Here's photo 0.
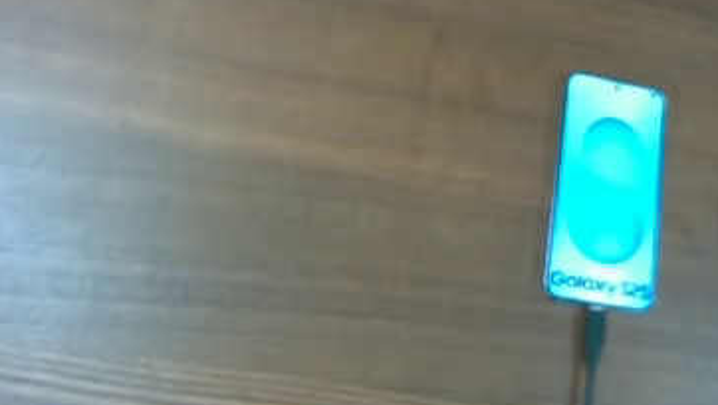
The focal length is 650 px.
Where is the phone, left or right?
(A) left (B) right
(B) right
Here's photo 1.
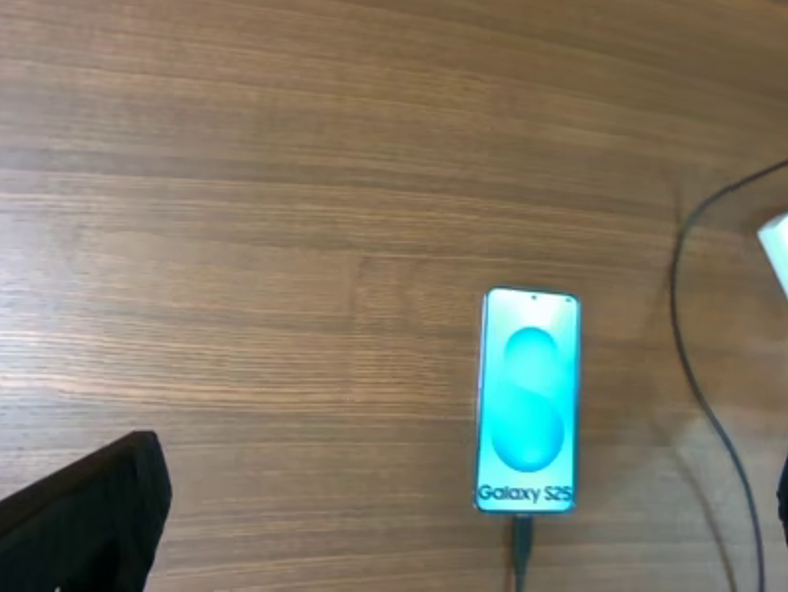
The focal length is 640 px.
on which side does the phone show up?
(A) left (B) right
(B) right
